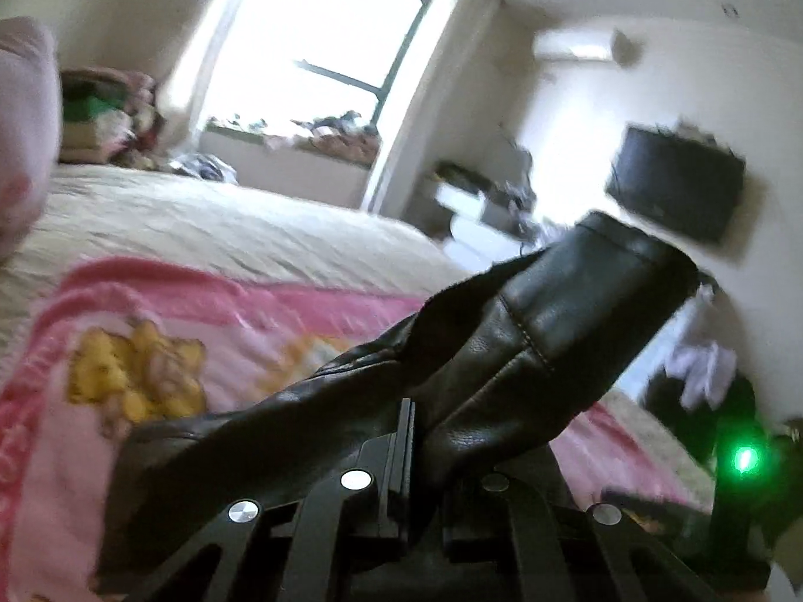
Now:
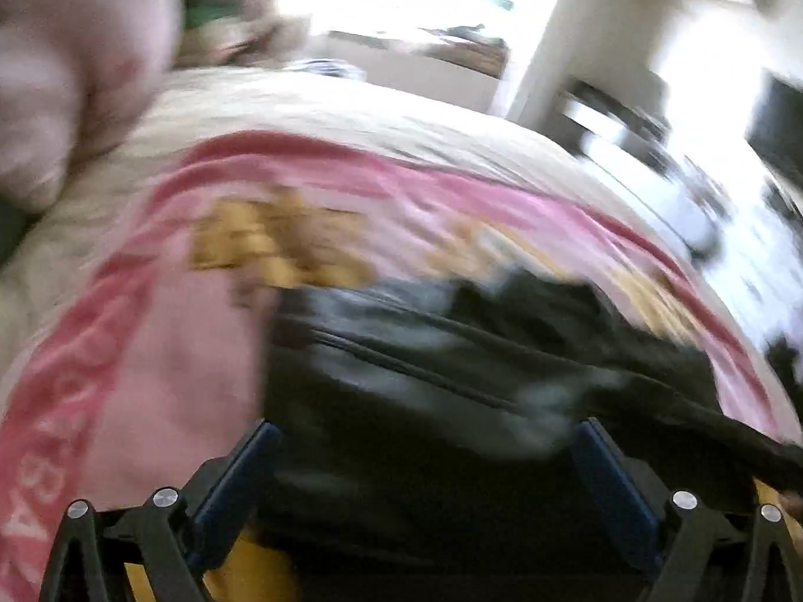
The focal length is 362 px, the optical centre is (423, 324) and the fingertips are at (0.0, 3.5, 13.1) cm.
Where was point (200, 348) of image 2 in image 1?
[79, 472]
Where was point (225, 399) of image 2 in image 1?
[101, 514]
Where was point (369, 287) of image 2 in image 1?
[199, 418]
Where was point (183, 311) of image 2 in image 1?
[64, 439]
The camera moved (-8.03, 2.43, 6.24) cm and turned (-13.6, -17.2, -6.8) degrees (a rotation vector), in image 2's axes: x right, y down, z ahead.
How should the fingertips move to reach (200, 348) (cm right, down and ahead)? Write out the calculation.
In image 1: (79, 472)
Lens distortion: too large to triangulate
Estimated depth ≈ 23.0 cm
Right of the camera ≈ -16.5 cm
Down from the camera ≈ 1.8 cm
From the fingertips = (right, down, depth) − fingertips = (-16.5, 1.8, 23.0) − (0.0, 3.5, 13.1) = (-16.5, -1.7, 9.9) cm
Between the fingers? no
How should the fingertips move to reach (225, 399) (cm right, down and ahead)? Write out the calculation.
In image 1: (101, 514)
Lens distortion: too large to triangulate
Estimated depth ≈ 21.1 cm
Right of the camera ≈ -13.2 cm
Down from the camera ≈ 5.0 cm
From the fingertips = (right, down, depth) − fingertips = (-13.2, 5.0, 21.1) − (0.0, 3.5, 13.1) = (-13.2, 1.5, 8.0) cm
Between the fingers? no
